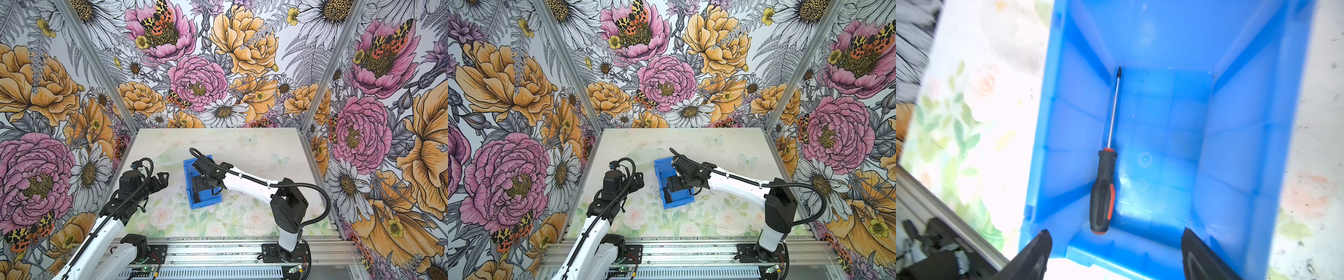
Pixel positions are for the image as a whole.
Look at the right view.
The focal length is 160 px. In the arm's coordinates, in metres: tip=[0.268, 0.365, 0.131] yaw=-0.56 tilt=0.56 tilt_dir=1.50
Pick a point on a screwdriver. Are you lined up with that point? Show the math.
Screwdriver: pixel (1108, 151)
Where the gripper would land: (1139, 189)
Offset right in the picture: about -0.036 m
Offset up in the picture: about 0.047 m
Picture right, in the arm's axes = (cos(yaw), sin(yaw)) = (cos(-0.56), sin(-0.56)) = (0.847, -0.531)
Picture up, in the arm's axes = (-sin(yaw), cos(yaw)) = (0.531, 0.847)
Move = offset right * picture right + offset up * picture up = -0.036 * (0.847, -0.531) + 0.047 * (0.531, 0.847) = (-0.006, 0.059) m
Goal = tip + move = (0.268, 0.365) + (-0.006, 0.059) = (0.262, 0.424) m
Length of the move = sqrt((-0.006)^2 + 0.059^2) = 0.059 m
Lined up (within 0.02 m)? 0.059 >= 0.02, so no
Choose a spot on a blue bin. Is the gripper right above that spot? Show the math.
Blue bin: pixel (1236, 145)
Where the gripper would land: (1139, 189)
Offset right in the picture: about 0.079 m
Offset up in the picture: about 0.051 m
Picture right, in the arm's axes = (cos(yaw), sin(yaw)) = (cos(-0.56), sin(-0.56)) = (0.847, -0.531)
Picture up, in the arm's axes = (-sin(yaw), cos(yaw)) = (0.531, 0.847)
Move = offset right * picture right + offset up * picture up = 0.079 * (0.847, -0.531) + 0.051 * (0.531, 0.847) = (0.094, 0.001) m
Goal = tip + move = (0.268, 0.365) + (0.094, 0.001) = (0.362, 0.366) m
Length of the move = sqrt(0.094^2 + 0.001^2) = 0.094 m
Lined up (within 0.02 m)? 0.094 >= 0.02, so no
